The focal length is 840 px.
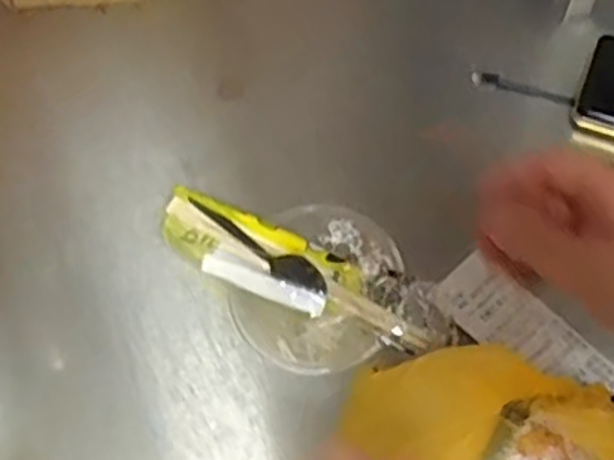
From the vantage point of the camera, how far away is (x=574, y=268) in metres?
0.413

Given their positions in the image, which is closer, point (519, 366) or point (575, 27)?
point (519, 366)

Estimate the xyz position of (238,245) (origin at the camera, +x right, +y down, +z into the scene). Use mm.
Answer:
(-46, 10, 561)

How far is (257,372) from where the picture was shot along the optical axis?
22.87 inches

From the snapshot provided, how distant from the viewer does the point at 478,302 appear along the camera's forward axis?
1.924 feet

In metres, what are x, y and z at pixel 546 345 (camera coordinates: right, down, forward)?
(0.163, 0.079, 0.567)

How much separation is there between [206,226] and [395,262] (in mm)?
130

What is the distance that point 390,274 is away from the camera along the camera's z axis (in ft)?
1.782

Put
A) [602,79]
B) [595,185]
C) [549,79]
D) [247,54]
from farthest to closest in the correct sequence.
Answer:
1. [247,54]
2. [549,79]
3. [602,79]
4. [595,185]

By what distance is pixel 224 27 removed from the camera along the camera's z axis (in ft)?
2.628

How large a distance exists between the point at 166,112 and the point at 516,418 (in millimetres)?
394

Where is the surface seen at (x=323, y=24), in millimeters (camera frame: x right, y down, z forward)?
(16, -198, 809)

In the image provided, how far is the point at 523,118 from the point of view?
0.654 meters

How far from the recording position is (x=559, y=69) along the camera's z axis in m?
0.699

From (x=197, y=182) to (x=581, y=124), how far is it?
0.300 m

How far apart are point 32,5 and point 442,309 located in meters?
0.438

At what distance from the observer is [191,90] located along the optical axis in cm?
67.6

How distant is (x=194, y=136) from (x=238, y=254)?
0.144m

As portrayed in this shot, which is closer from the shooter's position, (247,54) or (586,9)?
(586,9)

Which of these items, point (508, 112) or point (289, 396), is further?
point (508, 112)

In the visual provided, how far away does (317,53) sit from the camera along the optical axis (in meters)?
0.815

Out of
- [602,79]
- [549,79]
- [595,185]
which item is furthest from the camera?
[549,79]

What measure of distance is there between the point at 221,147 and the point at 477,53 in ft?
0.954
